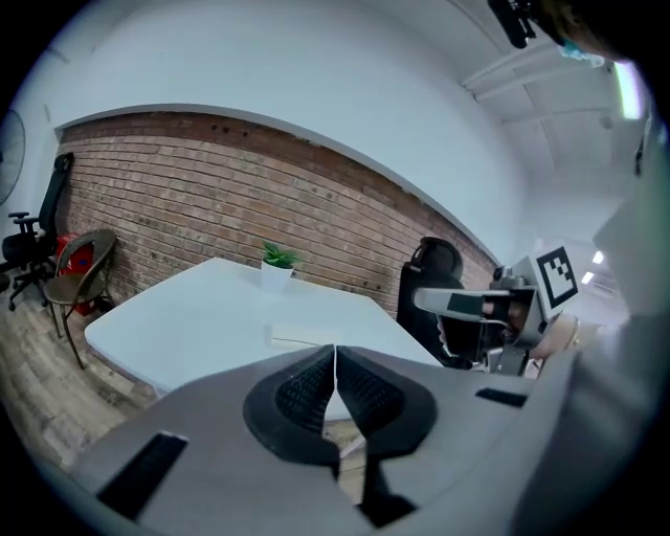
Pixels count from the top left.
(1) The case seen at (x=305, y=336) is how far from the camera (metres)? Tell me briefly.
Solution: Around 0.349 m.
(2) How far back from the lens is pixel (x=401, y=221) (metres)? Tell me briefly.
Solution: It's 0.977 m away.
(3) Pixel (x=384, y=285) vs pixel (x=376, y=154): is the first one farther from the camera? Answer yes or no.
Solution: Yes.
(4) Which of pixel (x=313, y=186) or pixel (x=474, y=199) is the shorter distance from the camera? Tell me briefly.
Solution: Pixel (x=313, y=186), it seems.
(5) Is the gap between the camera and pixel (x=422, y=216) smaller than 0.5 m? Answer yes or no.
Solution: No.
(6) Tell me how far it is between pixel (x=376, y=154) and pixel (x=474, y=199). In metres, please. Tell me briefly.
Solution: Straight line: 0.935 m.
